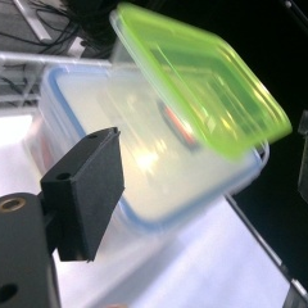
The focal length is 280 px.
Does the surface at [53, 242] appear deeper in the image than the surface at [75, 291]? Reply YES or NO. NO.
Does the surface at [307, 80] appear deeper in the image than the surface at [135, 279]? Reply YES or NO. YES.
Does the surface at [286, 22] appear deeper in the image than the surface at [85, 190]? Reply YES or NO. YES.
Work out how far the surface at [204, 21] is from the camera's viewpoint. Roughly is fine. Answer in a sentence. The estimated depth of the surface at [204, 21] from the camera is 1263 mm.
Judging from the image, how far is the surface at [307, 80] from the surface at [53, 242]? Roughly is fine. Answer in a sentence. The segment joining the surface at [307, 80] and the surface at [53, 242] has a length of 1221 mm.
